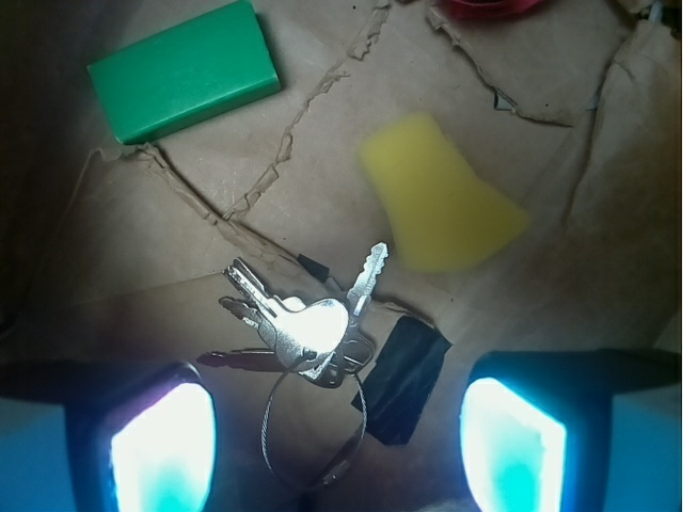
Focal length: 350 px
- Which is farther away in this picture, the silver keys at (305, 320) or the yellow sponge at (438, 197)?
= silver keys
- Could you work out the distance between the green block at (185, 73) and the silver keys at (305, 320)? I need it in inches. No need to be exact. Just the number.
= 4
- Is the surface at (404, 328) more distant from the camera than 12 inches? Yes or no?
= No.
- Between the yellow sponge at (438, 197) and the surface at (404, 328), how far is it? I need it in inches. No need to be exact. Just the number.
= 2
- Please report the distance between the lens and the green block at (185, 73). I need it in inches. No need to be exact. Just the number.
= 5
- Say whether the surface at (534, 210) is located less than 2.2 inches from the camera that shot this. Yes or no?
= No.
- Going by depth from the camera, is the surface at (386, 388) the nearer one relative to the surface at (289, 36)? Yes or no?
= No.
